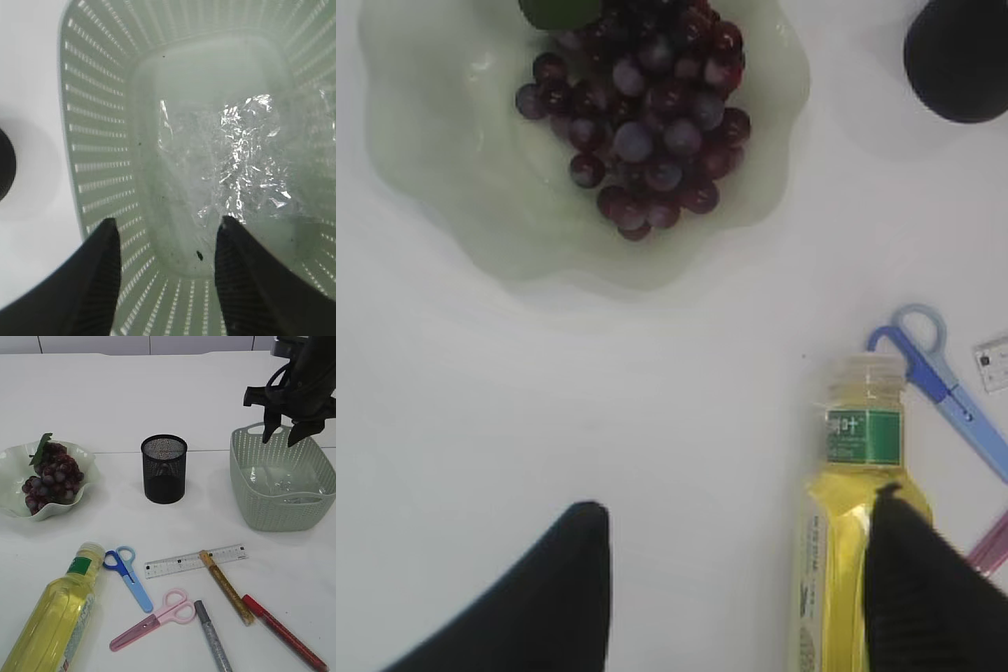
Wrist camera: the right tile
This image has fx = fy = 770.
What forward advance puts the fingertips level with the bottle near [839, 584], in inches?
8.4 inches
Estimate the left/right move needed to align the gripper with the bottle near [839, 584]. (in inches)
right 2.0 inches
